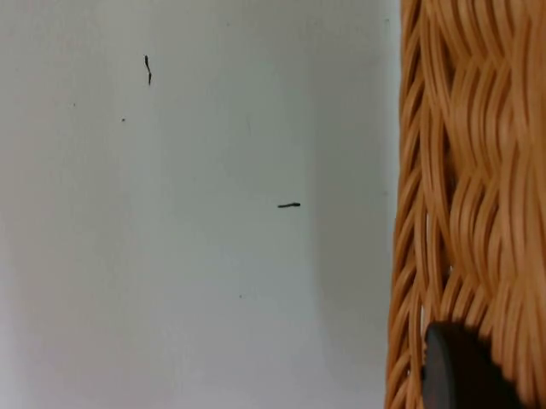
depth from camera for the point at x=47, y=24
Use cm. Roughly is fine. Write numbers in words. Twenty-three centimetres
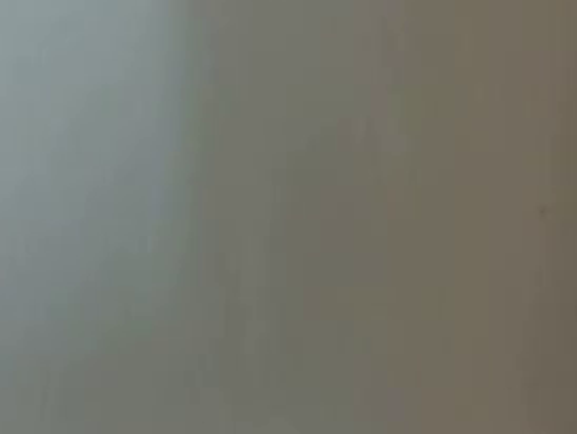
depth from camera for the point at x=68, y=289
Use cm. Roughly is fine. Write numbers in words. Twelve centimetres
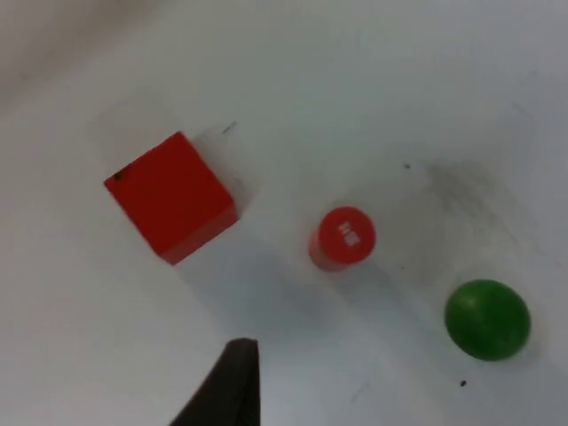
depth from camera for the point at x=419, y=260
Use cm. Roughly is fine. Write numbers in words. Thirty-two centimetres
